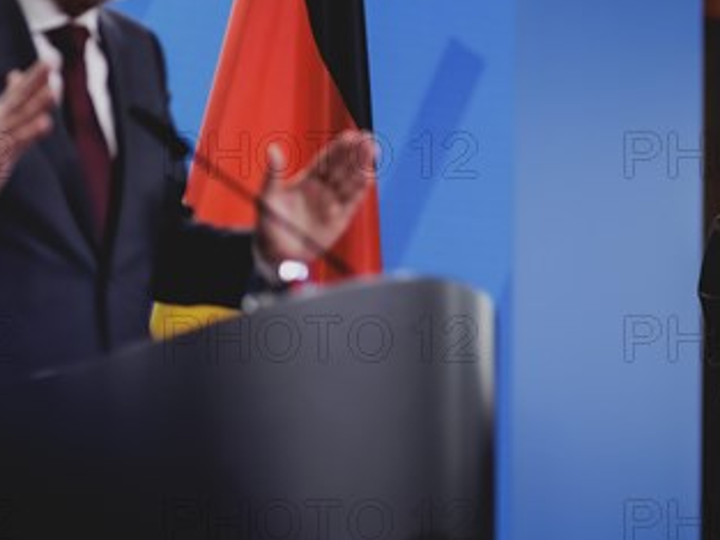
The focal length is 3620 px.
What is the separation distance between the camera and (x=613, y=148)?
6.17 meters

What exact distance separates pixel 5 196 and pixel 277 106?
1180 millimetres

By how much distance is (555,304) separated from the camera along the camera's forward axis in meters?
5.97

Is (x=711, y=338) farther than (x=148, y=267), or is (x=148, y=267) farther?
(x=711, y=338)

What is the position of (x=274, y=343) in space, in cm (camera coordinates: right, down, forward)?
(-8, 7, 349)

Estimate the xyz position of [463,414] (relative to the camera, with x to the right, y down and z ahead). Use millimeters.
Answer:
(105, 147, 3670)

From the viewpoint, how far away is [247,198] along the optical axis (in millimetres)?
4129

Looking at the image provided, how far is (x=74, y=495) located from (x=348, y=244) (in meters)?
1.71

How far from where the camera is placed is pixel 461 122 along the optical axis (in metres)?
5.62

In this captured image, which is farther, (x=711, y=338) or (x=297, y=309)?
(x=711, y=338)

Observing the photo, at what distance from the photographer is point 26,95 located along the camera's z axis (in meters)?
3.92

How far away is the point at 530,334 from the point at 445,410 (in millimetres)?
2264

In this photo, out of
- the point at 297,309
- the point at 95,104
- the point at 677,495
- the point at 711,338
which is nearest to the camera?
the point at 297,309

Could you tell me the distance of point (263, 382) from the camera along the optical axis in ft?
11.5

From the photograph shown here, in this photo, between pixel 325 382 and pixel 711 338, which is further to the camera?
pixel 711 338

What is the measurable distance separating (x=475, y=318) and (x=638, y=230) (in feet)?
8.59

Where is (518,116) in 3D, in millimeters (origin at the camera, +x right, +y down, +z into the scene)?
(256, -248, 5827)

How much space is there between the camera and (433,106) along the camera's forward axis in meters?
5.54

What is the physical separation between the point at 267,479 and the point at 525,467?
7.87 feet

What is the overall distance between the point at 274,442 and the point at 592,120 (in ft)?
8.65

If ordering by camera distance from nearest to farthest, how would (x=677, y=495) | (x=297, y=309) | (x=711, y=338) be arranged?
(x=297, y=309)
(x=711, y=338)
(x=677, y=495)

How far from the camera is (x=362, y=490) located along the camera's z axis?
143 inches

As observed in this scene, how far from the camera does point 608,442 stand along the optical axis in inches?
244
